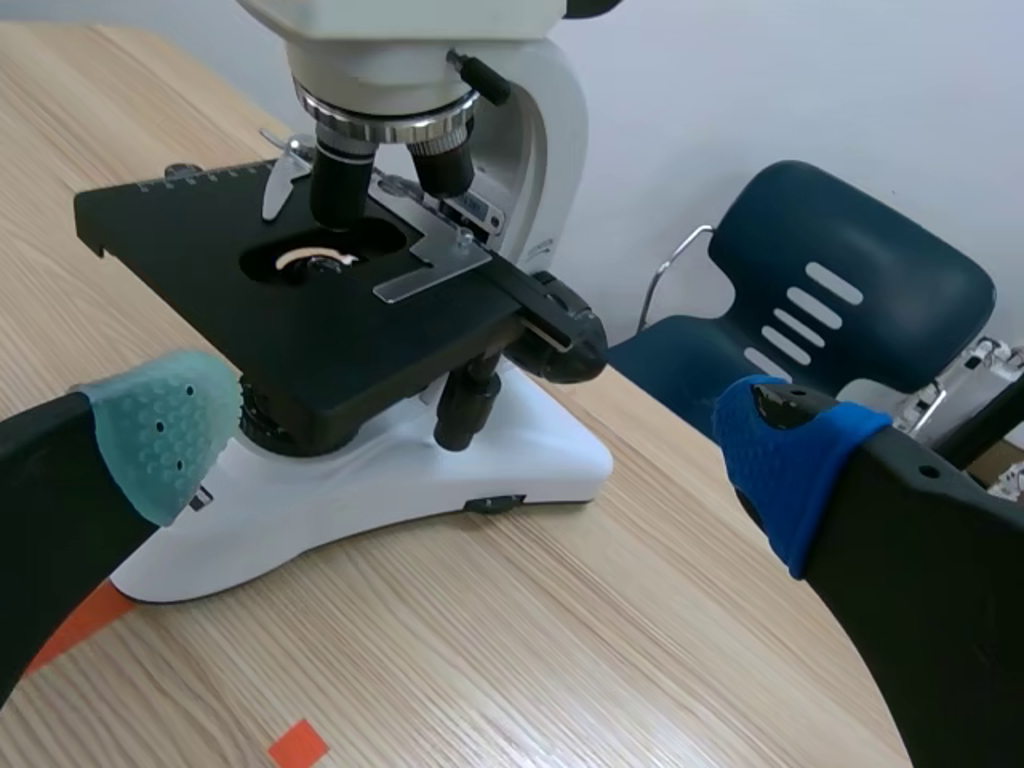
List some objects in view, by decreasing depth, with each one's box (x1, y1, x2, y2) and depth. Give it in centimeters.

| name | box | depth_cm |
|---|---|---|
| dark blue plastic chair | [608, 162, 995, 437] | 109.0 |
| orange tape | [26, 581, 136, 675] | 29.6 |
| white microscope | [75, 0, 618, 603] | 24.8 |

